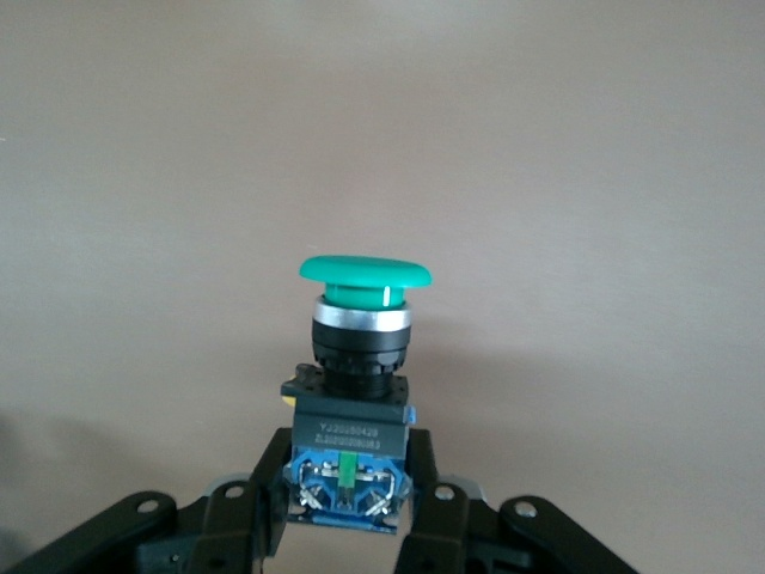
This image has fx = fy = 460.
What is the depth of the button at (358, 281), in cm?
13.4
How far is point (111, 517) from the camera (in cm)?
10.6
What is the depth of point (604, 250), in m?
0.309
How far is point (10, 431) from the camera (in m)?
0.402
